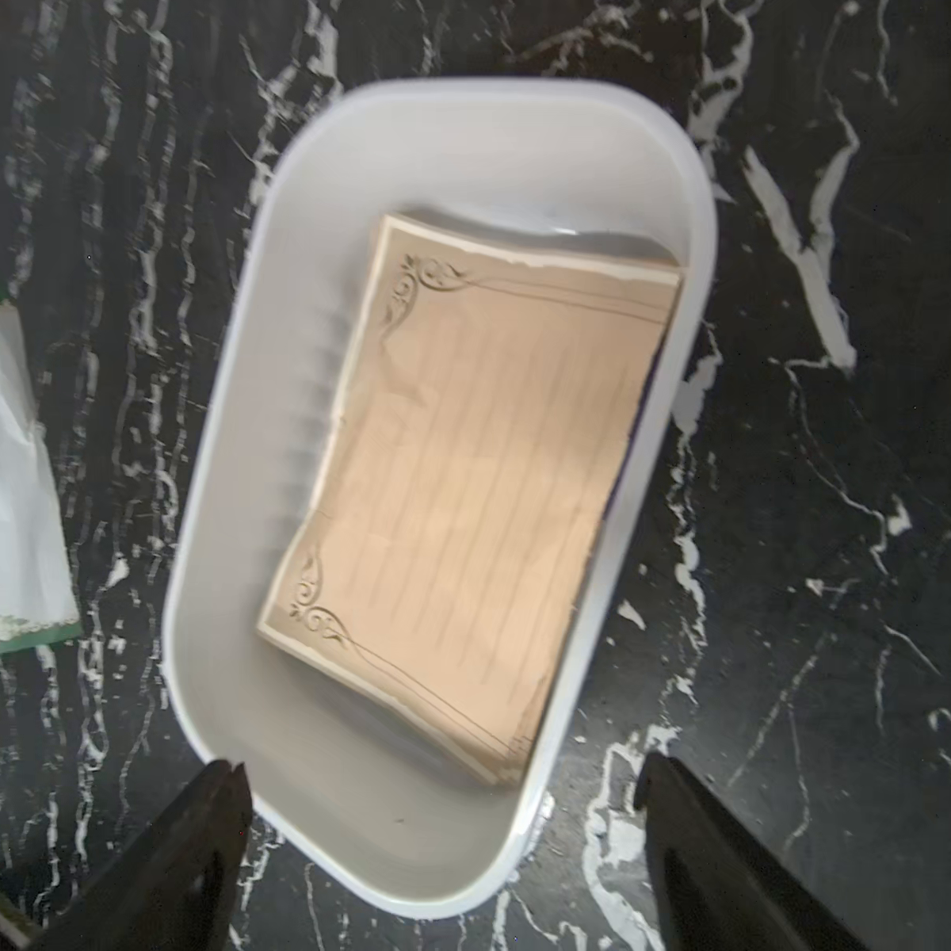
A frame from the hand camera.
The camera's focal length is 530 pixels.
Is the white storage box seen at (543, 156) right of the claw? yes
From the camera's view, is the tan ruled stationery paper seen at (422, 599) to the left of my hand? yes
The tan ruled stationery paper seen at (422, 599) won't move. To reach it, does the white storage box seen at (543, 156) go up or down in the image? down
